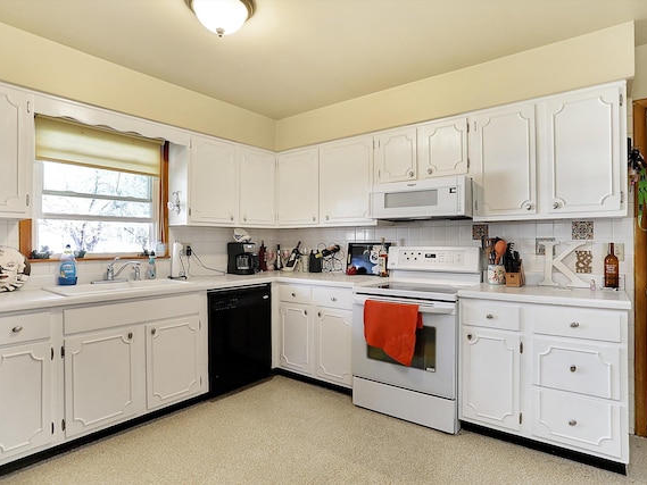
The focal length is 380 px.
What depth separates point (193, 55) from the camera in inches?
99.9

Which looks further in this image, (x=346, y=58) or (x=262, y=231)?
(x=262, y=231)

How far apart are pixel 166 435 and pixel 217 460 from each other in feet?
1.56

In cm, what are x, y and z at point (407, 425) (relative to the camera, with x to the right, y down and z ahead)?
(56, 122, 255)

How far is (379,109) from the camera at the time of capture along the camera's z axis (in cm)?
319

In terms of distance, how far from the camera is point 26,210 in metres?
2.30

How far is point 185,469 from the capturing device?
2.05m

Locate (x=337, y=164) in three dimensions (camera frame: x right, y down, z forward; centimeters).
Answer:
(12, -71, 346)

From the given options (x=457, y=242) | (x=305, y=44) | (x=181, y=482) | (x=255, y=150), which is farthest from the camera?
(x=255, y=150)

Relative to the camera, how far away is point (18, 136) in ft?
7.40

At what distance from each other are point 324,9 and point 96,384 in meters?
2.50

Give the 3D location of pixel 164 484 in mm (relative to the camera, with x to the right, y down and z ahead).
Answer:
(-798, 1213, 1923)

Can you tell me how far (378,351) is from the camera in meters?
2.70

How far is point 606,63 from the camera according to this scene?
2232mm

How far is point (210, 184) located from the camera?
3.30 metres

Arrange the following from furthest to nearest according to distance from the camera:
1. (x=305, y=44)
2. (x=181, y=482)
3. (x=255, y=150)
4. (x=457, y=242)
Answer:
(x=255, y=150), (x=457, y=242), (x=305, y=44), (x=181, y=482)

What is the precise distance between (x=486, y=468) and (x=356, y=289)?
1335mm

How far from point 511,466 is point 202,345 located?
2118mm

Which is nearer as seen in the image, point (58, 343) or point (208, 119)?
point (58, 343)

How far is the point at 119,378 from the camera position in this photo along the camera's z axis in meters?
2.39

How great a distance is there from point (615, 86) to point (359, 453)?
2.61m

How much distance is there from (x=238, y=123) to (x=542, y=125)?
2466mm
